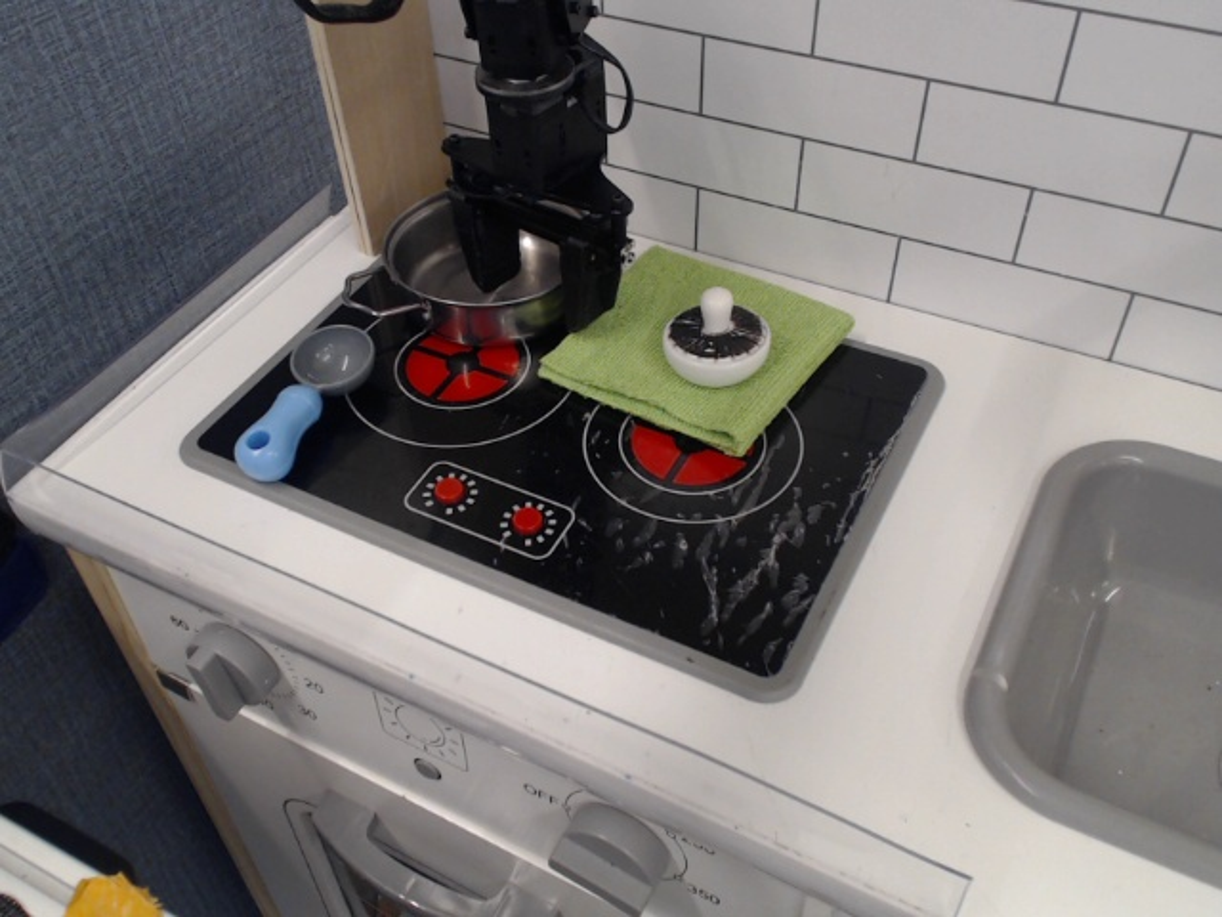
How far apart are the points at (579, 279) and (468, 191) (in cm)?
6.8
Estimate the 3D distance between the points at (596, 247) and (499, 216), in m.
0.059
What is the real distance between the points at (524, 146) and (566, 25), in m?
0.051
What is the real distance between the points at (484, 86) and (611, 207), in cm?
6.8
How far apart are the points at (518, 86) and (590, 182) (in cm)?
5.2
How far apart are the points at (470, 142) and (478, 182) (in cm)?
1.8
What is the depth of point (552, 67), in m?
0.454
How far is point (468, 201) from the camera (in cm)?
51.2
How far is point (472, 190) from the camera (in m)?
0.514
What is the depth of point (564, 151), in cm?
48.3
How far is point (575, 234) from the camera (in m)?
0.483
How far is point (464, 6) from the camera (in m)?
0.446
